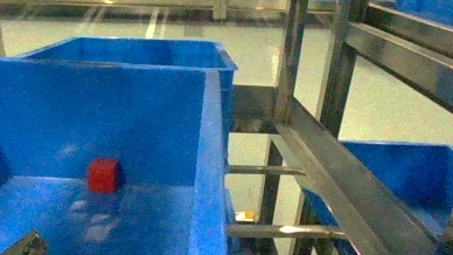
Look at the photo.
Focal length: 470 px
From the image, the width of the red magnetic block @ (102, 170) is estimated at 41 mm.
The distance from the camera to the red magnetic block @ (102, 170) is 628 mm.
